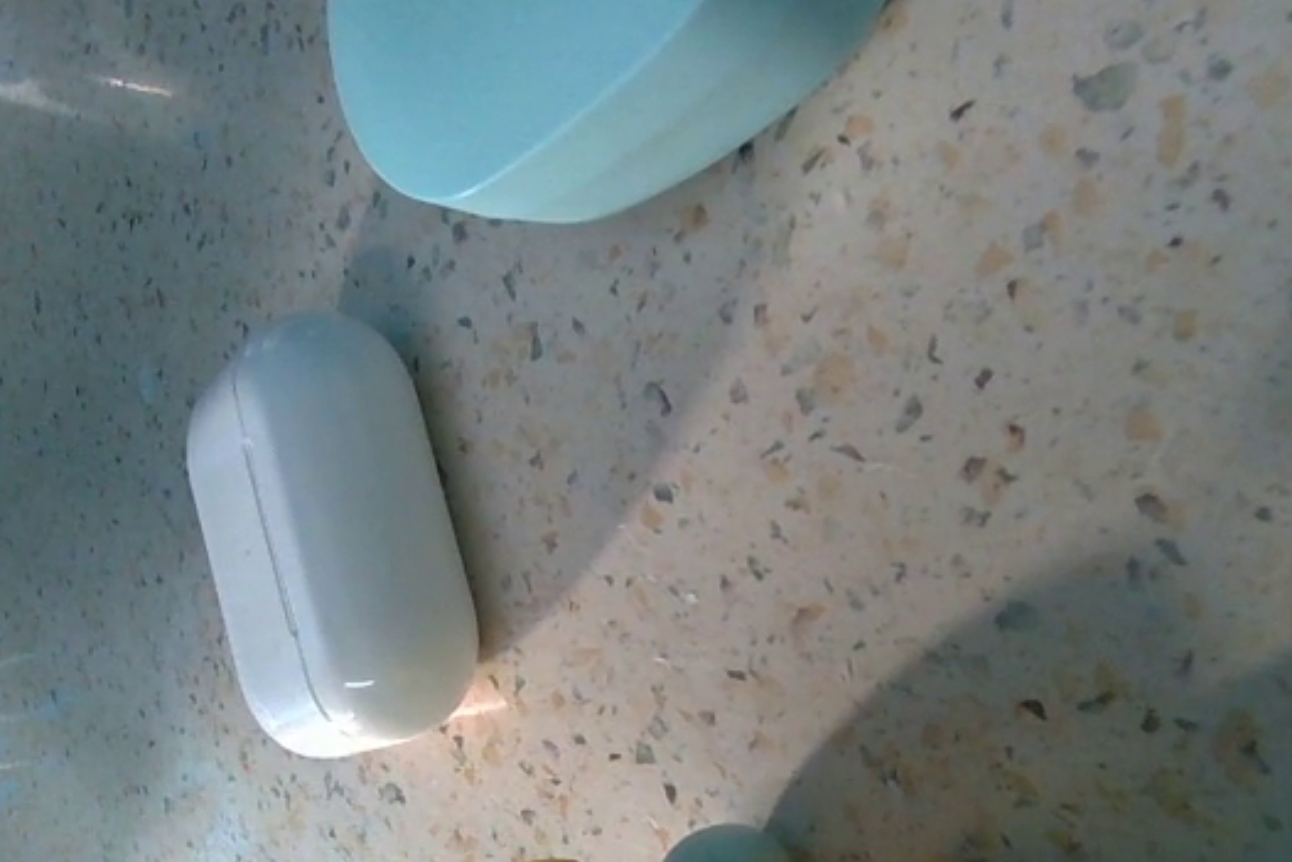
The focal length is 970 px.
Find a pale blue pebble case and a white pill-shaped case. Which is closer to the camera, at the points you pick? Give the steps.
Pale blue pebble case: at (605, 65), depth ≈ 7.5 cm
White pill-shaped case: at (332, 539), depth ≈ 11.9 cm
Comparison: 7.5 < 11.9
Closer to the camera: pale blue pebble case
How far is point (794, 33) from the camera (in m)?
0.076
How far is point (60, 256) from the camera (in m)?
0.217
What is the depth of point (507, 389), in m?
0.124
